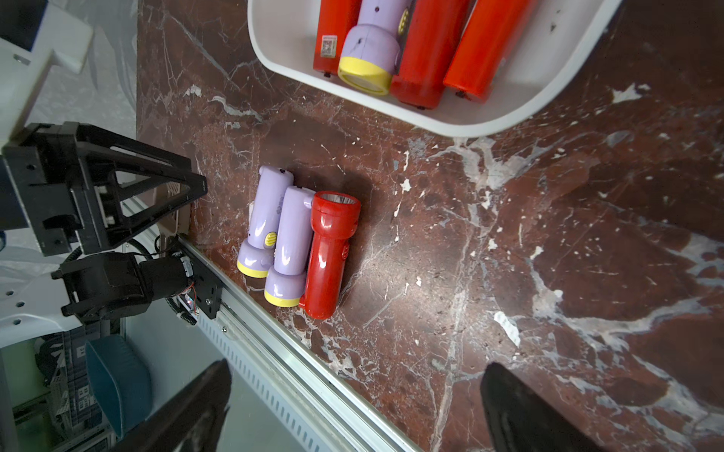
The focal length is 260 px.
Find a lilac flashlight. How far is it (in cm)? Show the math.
Pixel: (255, 261)
Endpoints: (251, 276), (278, 168)
Span in the image = √((278 - 251)² + (276 - 168)²) = 111 px
Actual span ≈ 12.1 cm
Distance = focal length × actual span / span in the image = 260 × 12.1 / 111 = 28.3 cm
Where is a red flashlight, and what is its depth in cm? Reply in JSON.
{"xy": [335, 208], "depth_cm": 22.4}
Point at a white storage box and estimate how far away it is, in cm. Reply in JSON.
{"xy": [566, 25], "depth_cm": 15.8}
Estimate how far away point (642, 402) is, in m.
0.162
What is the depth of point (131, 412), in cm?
59.5
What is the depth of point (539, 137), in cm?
17.4
